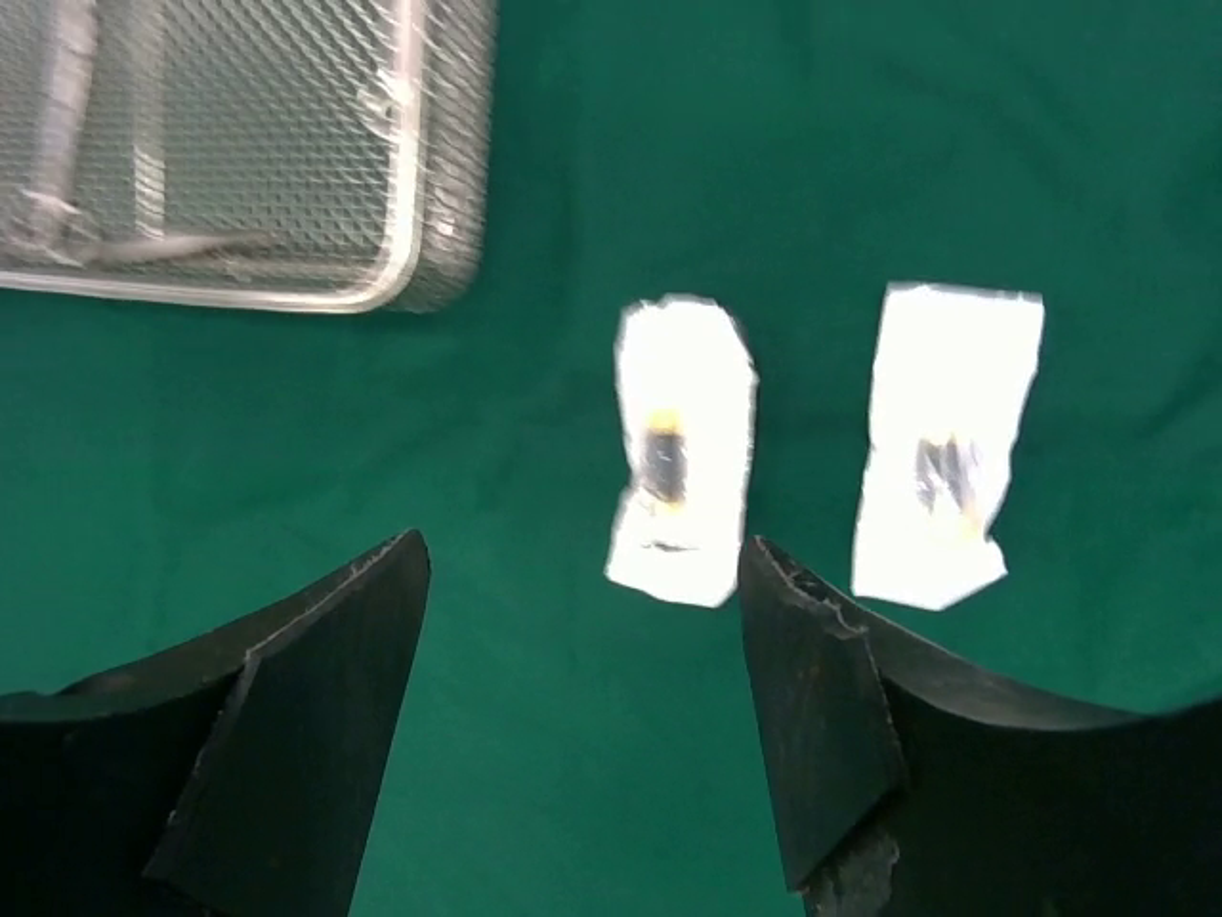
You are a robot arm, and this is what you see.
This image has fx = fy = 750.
Based on the photo, the length of the small white packet at pixel [957, 354] is estimated at 114 millimeters.
The Euclidean distance from the green cloth at pixel [778, 157] to the small white packet at pixel [957, 354] measures 95 millimeters.
Side to side, the width of the small white packet at pixel [957, 354] is about 47 millimeters.
The camera is separated from the green cloth by 269 millimeters.
Looking through the camera, the small white packet at pixel [957, 354] is about 256 millimeters away.
